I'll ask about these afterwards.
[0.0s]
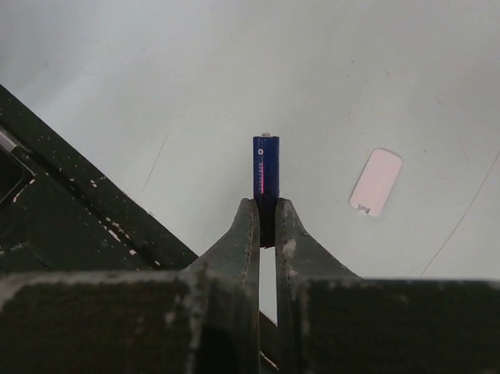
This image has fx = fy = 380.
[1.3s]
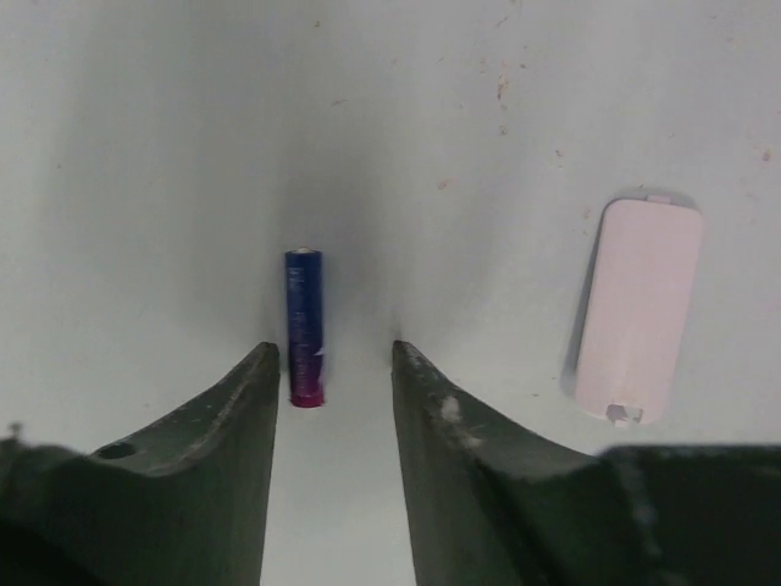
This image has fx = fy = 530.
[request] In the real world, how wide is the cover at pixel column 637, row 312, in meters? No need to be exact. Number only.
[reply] 0.03
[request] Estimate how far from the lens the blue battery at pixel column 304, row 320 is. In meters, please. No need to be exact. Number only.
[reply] 0.15
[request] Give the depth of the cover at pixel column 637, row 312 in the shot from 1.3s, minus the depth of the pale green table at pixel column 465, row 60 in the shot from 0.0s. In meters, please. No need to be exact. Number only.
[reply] -0.21
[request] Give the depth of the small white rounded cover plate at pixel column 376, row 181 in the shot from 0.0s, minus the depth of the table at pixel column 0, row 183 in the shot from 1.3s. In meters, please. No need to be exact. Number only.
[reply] 0.18
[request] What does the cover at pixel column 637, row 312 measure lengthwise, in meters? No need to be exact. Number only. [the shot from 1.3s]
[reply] 0.06
